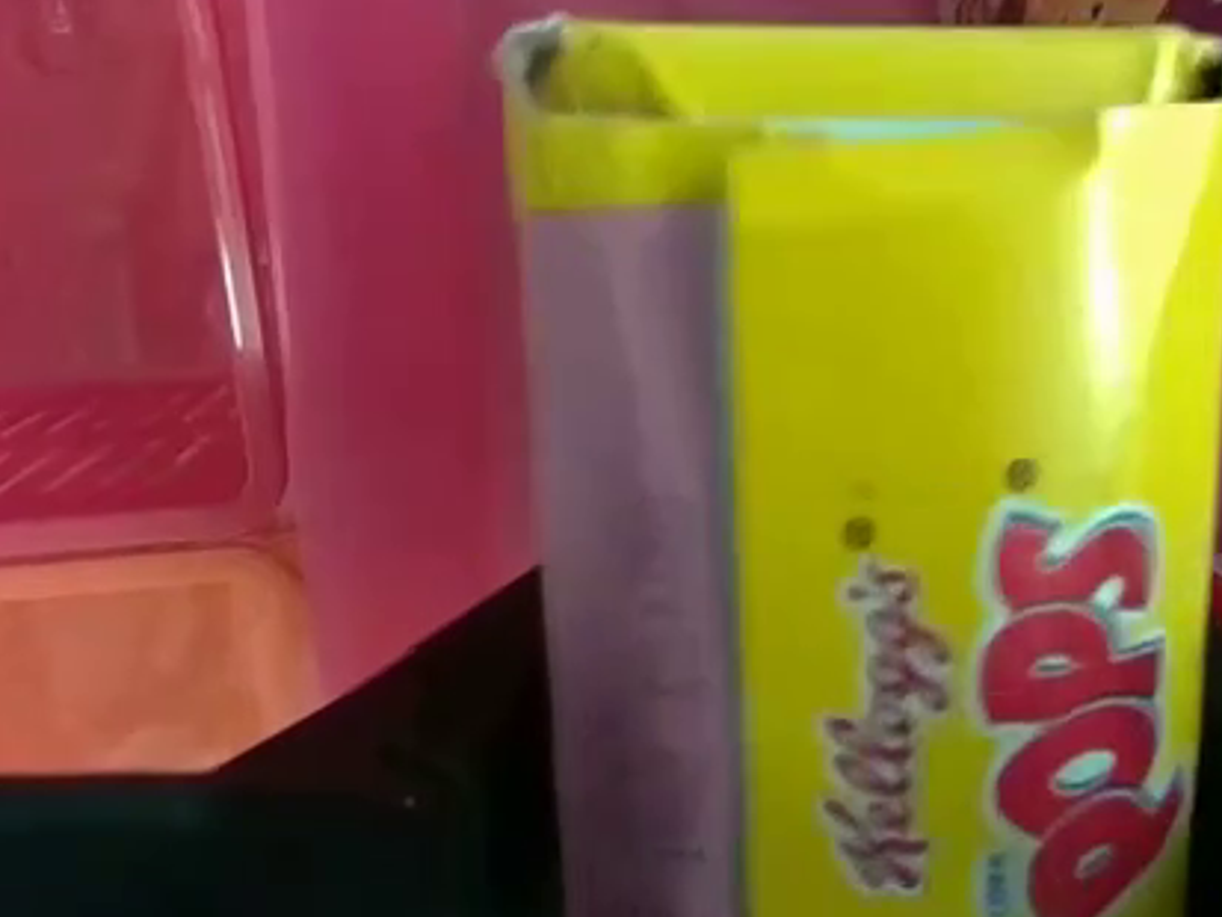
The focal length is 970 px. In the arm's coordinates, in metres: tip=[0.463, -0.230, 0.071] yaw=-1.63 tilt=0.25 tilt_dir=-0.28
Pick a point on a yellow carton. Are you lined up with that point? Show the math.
Yellow carton: at (880, 229)
Where the gripper would land: (830, 585)
Offset right in the image ≈ -0.005 m (as if seen from straight overhead; perspective puts the point's pixel right of the landing spot)
Offset up in the image ≈ 0.036 m
Image right, in the arm's axes = (cos(yaw), sin(yaw)) = (cos(-1.63), sin(-1.63)) = (-0.059, -0.998)
Image up, in the arm's axes = (-sin(yaw), cos(yaw)) = (0.998, -0.059)
Move = offset right × image right + offset up × image up = -0.005 × (-0.059, -0.998) + 0.036 × (0.998, -0.059) = (0.036, 0.003) m
Goal = tip + move = (0.463, -0.230) + (0.036, 0.003) = (0.499, -0.227) m
Length of the move = √(0.036² + 0.003²) = 0.036 m
Lined up (within 0.02 m)? 0.036 ≥ 0.02, so no
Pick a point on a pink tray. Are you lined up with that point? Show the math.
Pink tray: at (34, 368)
Where the gripper would land: (830, 585)
Offset right in the image ≈ -0.129 m
Offset up in the image ≈ 0.021 m
Image right, in the arm's axes = (cos(yaw), sin(yaw)) = (cos(-1.63), sin(-1.63)) = (-0.059, -0.998)
Image up, in the arm's axes = (-sin(yaw), cos(yaw)) = (0.998, -0.059)
Move = offset right × image right + offset up × image up = -0.129 × (-0.059, -0.998) + 0.021 × (0.998, -0.059) = (0.029, 0.128) m
Goal = tip + move = (0.463, -0.230) + (0.029, 0.128) = (0.492, -0.102) m
Length of the move = √(0.029² + 0.128²) = 0.131 m
Lined up (within 0.02 m)? 0.131 ≥ 0.02, so no
